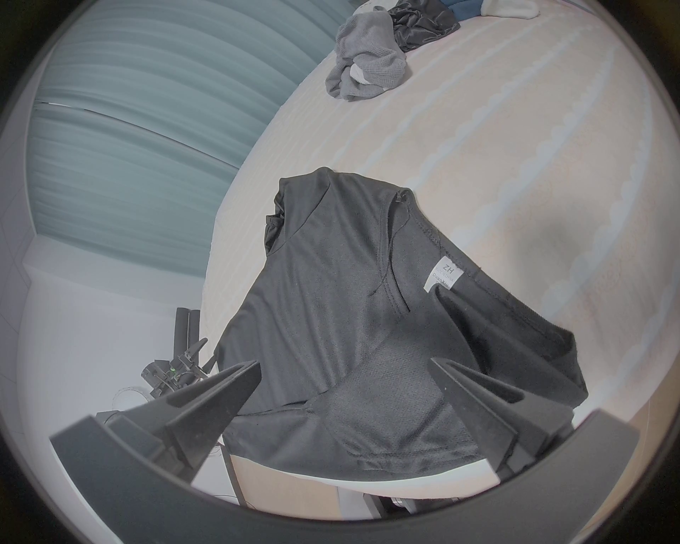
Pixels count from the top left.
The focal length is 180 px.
Find the real distance, not the image one, between point <447, 132> and point <278, 345>. I need it in mm. Digits only. Answer: 347
Please give distance of point <495, 205> from point <345, 156>. I need it in mm. Digits only. Answer: 215
Looking at this photo, what's the depth of point <448, 380> in mm? Digits only. Answer: 68
